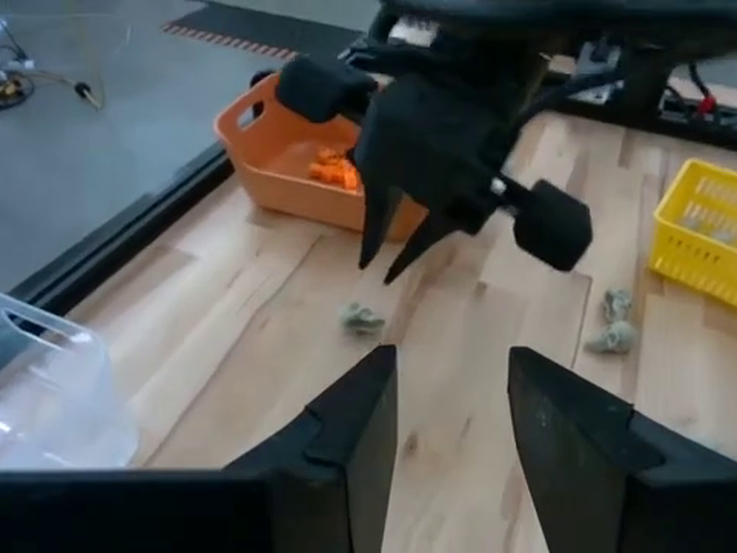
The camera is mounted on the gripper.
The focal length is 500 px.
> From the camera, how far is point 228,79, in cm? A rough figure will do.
257 cm
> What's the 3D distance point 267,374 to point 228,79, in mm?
2544 mm
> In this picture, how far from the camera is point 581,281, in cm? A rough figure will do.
40 cm
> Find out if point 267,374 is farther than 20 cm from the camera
Yep
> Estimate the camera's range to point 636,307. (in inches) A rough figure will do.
15 in
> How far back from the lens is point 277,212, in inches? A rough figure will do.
18 in
